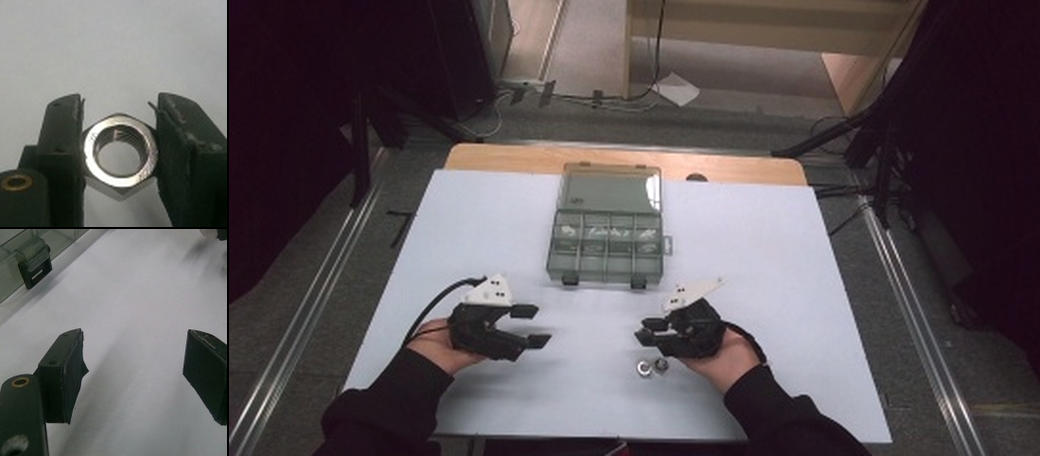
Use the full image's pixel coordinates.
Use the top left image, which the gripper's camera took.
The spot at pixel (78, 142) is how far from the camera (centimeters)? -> 8.4 cm.
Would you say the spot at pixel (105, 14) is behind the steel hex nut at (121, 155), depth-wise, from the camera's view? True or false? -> True.
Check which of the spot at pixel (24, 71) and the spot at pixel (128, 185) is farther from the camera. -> The spot at pixel (24, 71).
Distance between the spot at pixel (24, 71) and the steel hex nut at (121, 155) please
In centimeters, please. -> 6.1 cm.
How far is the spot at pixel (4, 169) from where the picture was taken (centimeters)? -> 13.9 cm.
